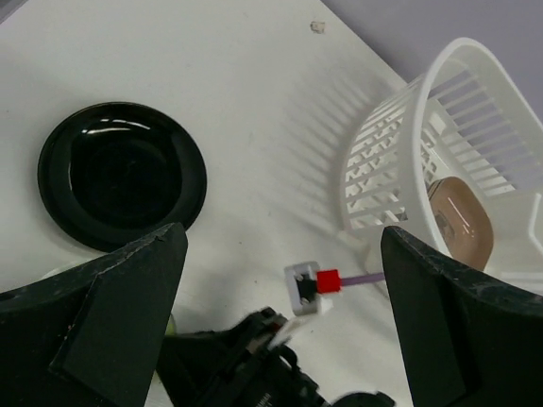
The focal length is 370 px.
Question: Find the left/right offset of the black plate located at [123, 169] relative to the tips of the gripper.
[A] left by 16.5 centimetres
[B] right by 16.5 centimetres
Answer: [A]

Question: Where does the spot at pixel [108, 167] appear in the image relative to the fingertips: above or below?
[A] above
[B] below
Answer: [A]

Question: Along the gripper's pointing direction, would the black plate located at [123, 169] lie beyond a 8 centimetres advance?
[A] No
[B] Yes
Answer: [B]

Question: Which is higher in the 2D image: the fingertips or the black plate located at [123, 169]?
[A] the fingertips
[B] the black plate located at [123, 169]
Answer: [B]

